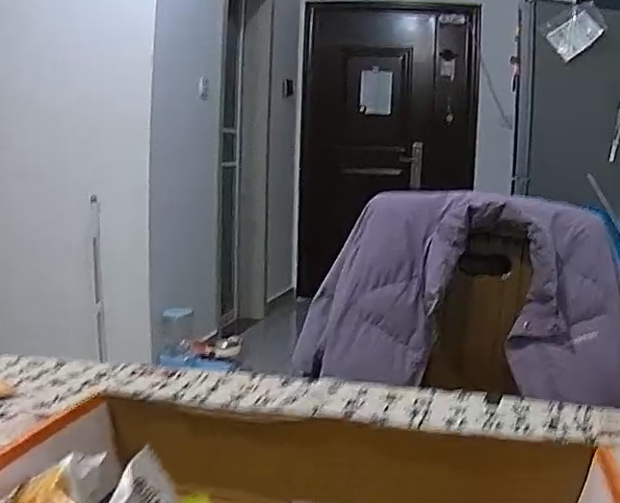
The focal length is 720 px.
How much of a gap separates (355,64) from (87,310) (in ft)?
8.827

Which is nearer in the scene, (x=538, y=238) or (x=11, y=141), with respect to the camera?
(x=538, y=238)

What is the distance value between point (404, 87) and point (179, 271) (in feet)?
7.570

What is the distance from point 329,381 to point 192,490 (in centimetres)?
28.0

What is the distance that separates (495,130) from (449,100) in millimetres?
364

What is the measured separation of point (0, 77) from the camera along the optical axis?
2.940 metres

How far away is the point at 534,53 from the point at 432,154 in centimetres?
186.6

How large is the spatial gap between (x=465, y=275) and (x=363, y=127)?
3712mm

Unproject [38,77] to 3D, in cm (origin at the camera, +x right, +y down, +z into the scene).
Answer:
(-115.2, -80.4, 290.5)

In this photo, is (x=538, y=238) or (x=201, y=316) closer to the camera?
(x=538, y=238)

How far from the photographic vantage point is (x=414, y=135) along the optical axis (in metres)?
4.788

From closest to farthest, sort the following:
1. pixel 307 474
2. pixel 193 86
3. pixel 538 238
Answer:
pixel 307 474, pixel 538 238, pixel 193 86

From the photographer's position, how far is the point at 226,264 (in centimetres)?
397.9

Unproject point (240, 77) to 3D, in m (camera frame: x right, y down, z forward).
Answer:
(-0.403, -1.030, 4.102)

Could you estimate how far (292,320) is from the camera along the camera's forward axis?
14.114ft

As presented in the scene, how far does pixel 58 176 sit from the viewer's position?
9.628 ft

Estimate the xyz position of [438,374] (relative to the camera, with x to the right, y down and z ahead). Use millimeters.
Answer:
(229, 216, 1250)

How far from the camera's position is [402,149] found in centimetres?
481.5

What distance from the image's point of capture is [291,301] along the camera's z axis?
4815 mm

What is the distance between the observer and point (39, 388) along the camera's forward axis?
0.689 meters

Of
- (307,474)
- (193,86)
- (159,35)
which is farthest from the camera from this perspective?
(193,86)

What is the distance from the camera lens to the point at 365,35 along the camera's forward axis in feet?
15.646
